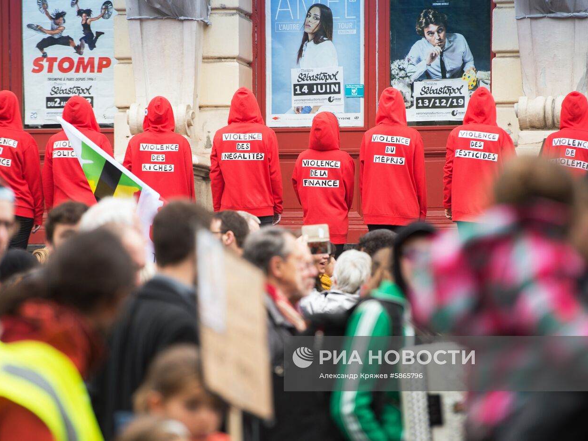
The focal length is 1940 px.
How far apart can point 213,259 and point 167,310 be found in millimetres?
1040

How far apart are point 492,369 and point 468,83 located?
18.6 metres

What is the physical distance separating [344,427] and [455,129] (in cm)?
1159

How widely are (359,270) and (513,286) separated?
7615 mm

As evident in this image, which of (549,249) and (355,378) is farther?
(355,378)

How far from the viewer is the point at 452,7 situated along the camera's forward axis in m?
23.4

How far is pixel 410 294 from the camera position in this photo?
7737 millimetres

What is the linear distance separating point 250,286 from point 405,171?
13430mm

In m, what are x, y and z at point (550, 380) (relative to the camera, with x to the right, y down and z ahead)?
(0.61, 0.38, 4.65)

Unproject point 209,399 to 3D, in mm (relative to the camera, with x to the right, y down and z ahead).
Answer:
(-252, 531, 5776)

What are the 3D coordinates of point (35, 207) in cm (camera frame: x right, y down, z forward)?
(-262, -13, 1972)

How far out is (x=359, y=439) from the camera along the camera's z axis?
7619mm

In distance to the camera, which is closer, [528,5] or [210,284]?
[210,284]

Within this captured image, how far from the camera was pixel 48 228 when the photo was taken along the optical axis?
34.1ft

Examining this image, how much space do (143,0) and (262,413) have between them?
1706 centimetres

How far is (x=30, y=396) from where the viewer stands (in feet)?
15.5

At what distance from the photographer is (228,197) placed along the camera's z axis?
64.8 feet

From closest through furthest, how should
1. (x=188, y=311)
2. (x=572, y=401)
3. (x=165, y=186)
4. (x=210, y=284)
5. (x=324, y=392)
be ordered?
(x=572, y=401)
(x=210, y=284)
(x=188, y=311)
(x=324, y=392)
(x=165, y=186)

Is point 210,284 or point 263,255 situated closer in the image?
point 210,284

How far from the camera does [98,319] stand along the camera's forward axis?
18.2 feet

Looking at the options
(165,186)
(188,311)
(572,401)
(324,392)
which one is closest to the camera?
(572,401)

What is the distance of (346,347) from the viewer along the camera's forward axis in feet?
25.7

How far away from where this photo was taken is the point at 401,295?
7959 mm
